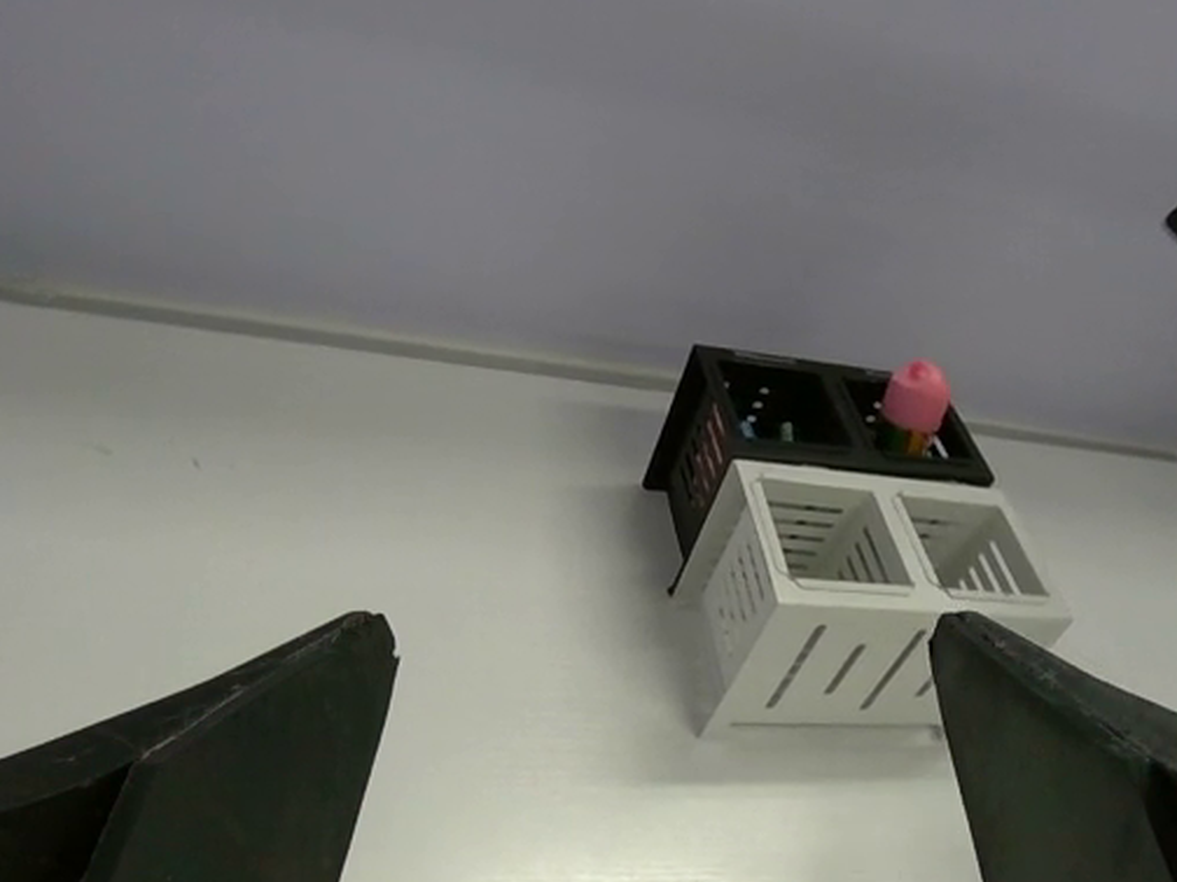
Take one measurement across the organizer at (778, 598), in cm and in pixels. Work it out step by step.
Physical size: about 23.1 cm
Edges: (676, 598), (1051, 586)
Apparent size = sqrt((1051 - 676)^2 + (598 - 586)^2) = 375 px
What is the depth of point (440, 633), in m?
0.533
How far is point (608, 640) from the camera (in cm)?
56.8
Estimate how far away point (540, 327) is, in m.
0.753
